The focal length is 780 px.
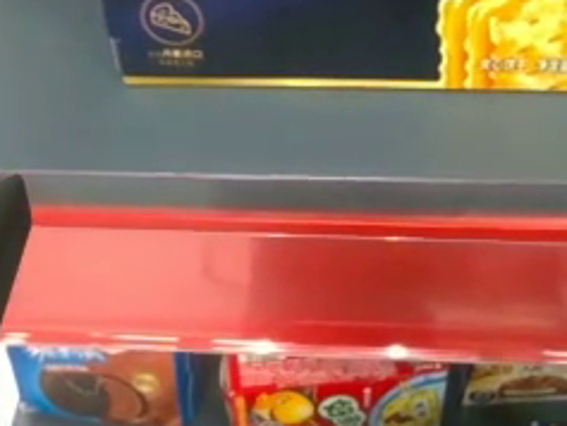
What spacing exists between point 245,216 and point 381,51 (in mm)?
56

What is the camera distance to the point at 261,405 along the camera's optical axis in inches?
19.67

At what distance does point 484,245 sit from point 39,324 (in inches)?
4.48

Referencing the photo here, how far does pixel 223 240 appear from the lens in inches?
7.31

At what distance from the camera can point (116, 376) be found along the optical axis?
50.6 cm

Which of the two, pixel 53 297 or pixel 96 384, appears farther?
pixel 96 384

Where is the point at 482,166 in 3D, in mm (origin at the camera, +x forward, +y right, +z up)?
(192, 48, 11)

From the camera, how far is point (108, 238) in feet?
0.612

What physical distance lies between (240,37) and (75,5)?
0.222 ft

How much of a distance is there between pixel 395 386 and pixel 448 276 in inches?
12.81

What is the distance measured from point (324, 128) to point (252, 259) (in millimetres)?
40

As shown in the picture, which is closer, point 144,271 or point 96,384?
point 144,271

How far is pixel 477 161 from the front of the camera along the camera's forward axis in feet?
0.636

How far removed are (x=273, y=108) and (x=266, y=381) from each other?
309 mm

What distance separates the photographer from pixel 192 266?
18.9 cm

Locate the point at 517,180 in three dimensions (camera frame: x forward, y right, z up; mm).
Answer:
(189, 56, 7)

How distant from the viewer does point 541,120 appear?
0.666ft

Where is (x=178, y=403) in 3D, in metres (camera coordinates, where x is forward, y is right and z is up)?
(0.519, -0.071, -0.128)

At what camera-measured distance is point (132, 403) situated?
1.719ft

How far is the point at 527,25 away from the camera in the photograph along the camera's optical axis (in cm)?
19.4
